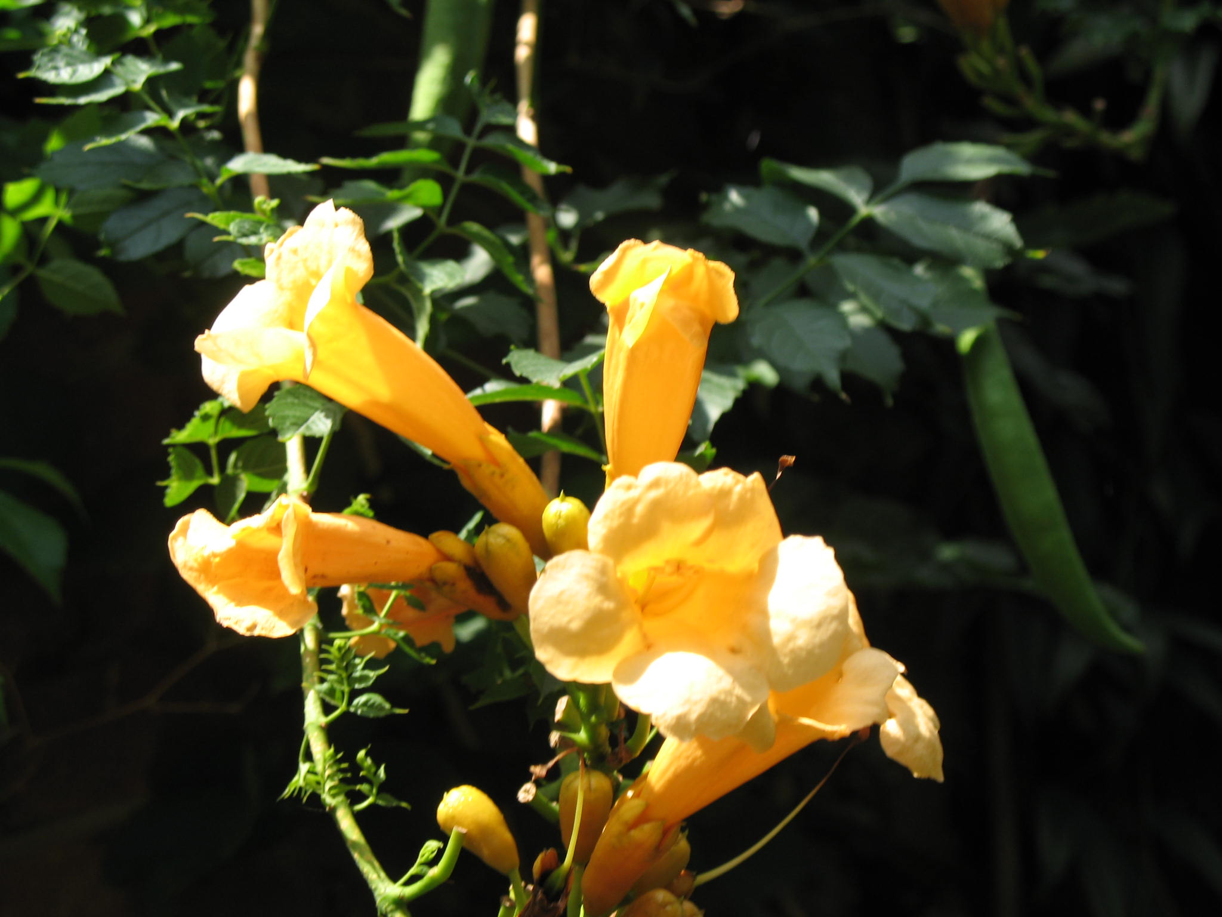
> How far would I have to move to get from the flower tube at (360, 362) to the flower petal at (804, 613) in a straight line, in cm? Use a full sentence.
The distance of the flower tube at (360, 362) from the flower petal at (804, 613) is about 9.4 centimeters.
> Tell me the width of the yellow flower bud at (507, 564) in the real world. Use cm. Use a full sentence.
Measured across, the yellow flower bud at (507, 564) comes to 0.9 centimeters.
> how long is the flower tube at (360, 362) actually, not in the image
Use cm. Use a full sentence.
The actual length of the flower tube at (360, 362) is close to 7.0 centimeters.
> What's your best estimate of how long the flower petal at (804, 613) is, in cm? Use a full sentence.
Along its longest axis, the flower petal at (804, 613) measures 2.2 centimeters.
